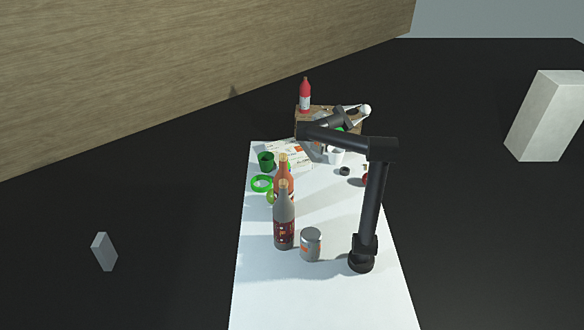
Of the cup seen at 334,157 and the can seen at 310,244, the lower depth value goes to the can.
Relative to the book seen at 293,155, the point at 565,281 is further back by 0.57 metres.
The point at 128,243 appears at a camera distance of 2.44 metres.
